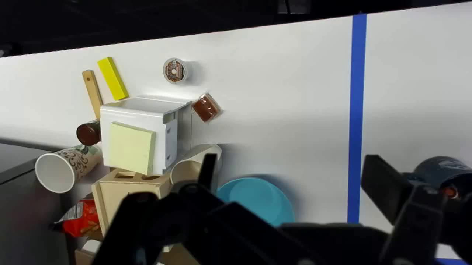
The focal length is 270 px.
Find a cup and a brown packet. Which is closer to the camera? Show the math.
Cup: at (436, 169), depth ≈ 47.1 cm
Brown packet: at (206, 107), depth ≈ 56.5 cm
Depths: 47.1 < 56.5
Closer to the camera: cup
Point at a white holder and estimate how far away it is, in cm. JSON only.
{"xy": [167, 140], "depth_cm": 47.4}
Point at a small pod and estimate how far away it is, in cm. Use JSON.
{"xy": [175, 70], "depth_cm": 52.2}
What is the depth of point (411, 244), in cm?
7.7
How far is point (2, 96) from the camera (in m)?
0.687
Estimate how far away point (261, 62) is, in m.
0.529
